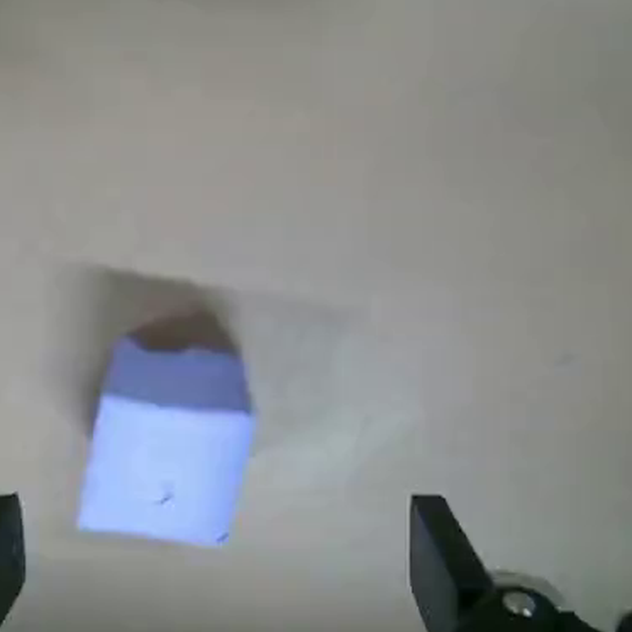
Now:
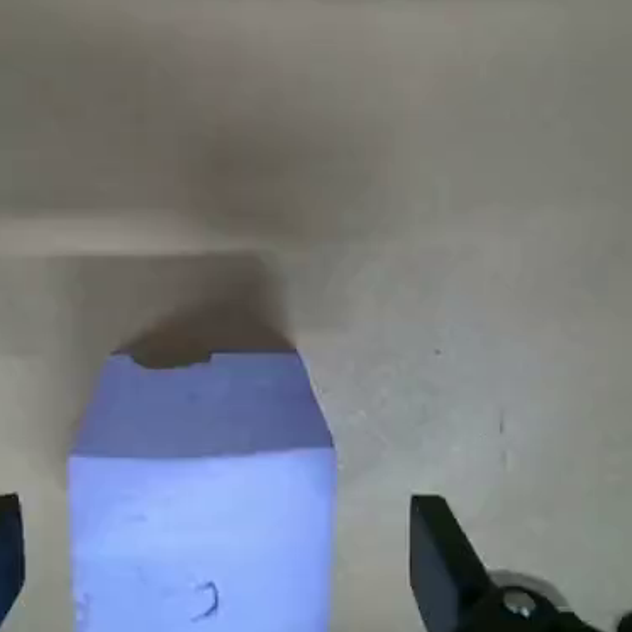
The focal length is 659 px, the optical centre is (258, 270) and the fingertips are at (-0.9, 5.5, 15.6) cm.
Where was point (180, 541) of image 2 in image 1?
[155, 460]
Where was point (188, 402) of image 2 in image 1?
[170, 378]
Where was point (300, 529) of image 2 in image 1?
[223, 461]
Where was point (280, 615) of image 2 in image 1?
[200, 511]
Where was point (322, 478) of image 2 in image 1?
[244, 434]
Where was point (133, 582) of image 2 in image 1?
[123, 481]
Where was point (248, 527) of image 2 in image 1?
[194, 457]
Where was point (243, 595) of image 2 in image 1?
[185, 494]
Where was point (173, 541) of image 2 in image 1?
[151, 460]
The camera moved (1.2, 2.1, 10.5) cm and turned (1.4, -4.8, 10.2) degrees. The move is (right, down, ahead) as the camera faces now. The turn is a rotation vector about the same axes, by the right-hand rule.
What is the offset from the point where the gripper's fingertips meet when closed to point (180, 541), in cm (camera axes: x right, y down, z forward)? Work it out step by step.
Same point in image 1: (155, 460)
Lens distortion: small
With the camera's turn undone = (155, 460) rotated by (-1.4, 4.8, -10.2) degrees = (247, 486)
Disparity in x = 247 - 180 = 67 px
Pixels from centre = 247 - 258 = -11 px
Depth = (focal length * move right - pixels from centre * move ahead) / disparity = (659 * 1.2 - (-11) * 10.5) / 67 = (790.8 - (-115.5)) / 67 = 906.3 / 67 = 13.5 cm
Right of the camera = (x - centre x) * depth / focal length = (180 - 258) * 13.5 / 659 = -1.6 cm
Down from the camera = (y - centre y) * depth / focal length = (541 - 270) * 13.5 / 659 = 5.6 cm
From the fingertips = (right, down, depth) - fingertips = (-1.6, 5.6, 13.5) - (-0.9, 5.5, 15.6) = (-0.7, 0.1, -2.1) cm
Would closing now pinch that exact spot? yes
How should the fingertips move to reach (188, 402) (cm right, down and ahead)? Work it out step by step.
Same point in image 1: (170, 378)
Lens distortion: small
With the camera's turn undone = (170, 378) rotated by (-1.4, 4.8, -10.2) degrees = (247, 403)
Disparity in x = 247 - 188 = 59 px
Pixels from centre = 247 - 258 = -11 px
Depth = (focal length * move right - pixels from centre * move ahead) / disparity = (659 * 1.2 - (-11) * 10.5) / 59 = (790.8 - (-115.5)) / 59 = 906.3 / 59 = 15.4 cm
Right of the camera = (x - centre x) * depth / focal length = (188 - 258) * 15.4 / 659 = -1.6 cm
Down from the camera = (y - centre y) * depth / focal length = (402 - 270) * 15.4 / 659 = 3.1 cm
From the fingertips = (right, down, depth) - fingertips = (-1.6, 3.1, 15.4) - (-0.9, 5.5, 15.6) = (-0.7, -2.4, -0.2) cm
Would closing now pinch that exact spot? no
